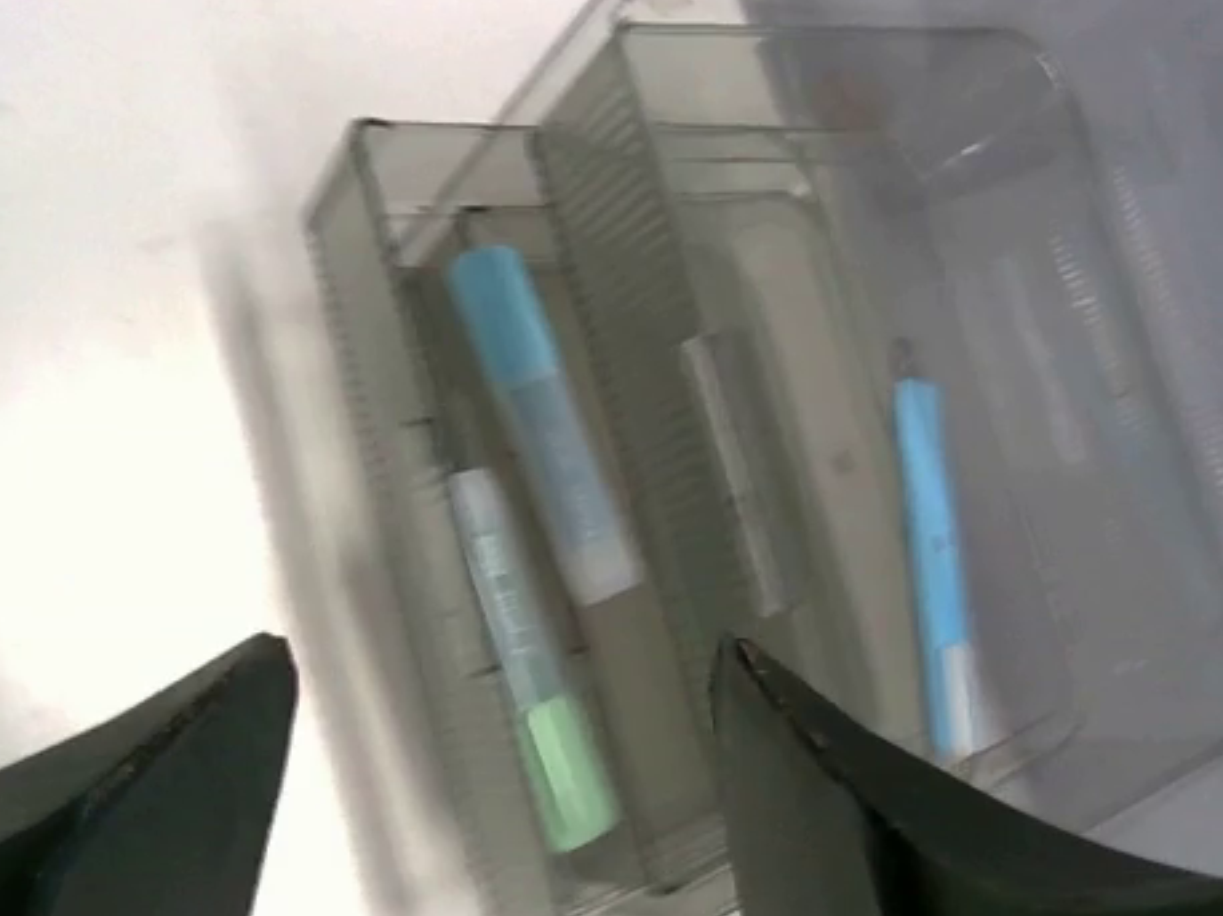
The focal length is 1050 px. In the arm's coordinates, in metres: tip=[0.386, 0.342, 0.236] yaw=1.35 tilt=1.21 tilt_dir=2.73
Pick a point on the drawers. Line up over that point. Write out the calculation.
Drawers: at (1080, 506)
Where the gripper would land: (211, 760)
Offset right in the picture ≈ 0.249 m
Offset up in the picture ≈ 0.086 m
Picture right, in the arm's axes = (cos(yaw), sin(yaw)) = (cos(1.35), sin(1.35)) = (0.219, 0.976)
Picture up, in the arm's axes = (-sin(yaw), cos(yaw)) = (-0.976, 0.219)
Move = offset right · picture right + offset up · picture up = 0.249 · (0.219, 0.976) + 0.086 · (-0.976, 0.219) = (-0.029, 0.262) m
Target = tip + move = (0.386, 0.342) + (-0.029, 0.262) = (0.357, 0.604) m
Length of the move = √((-0.029)² + 0.262²) = 0.264 m
Already lined up (within 0.02 m)? 0.264 ≥ 0.02, so no
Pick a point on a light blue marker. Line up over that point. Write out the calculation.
Light blue marker: at (532, 412)
Where the gripper would land: (211, 760)
Offset right in the picture ≈ 0.075 m
Offset up in the picture ≈ 0.107 m
Picture right, in the arm's axes = (cos(yaw), sin(yaw)) = (cos(1.35), sin(1.35)) = (0.219, 0.976)
Picture up, in the arm's axes = (-sin(yaw), cos(yaw)) = (-0.976, 0.219)
Move = offset right · picture right + offset up · picture up = 0.075 · (0.219, 0.976) + 0.107 · (-0.976, 0.219) = (-0.088, 0.097) m
Target = tip + move = (0.386, 0.342) + (-0.088, 0.097) = (0.298, 0.439) m
Length of the move = √((-0.088)² + 0.097²) = 0.131 m
Already lined up (within 0.02 m)? 0.131 ≥ 0.02, so no
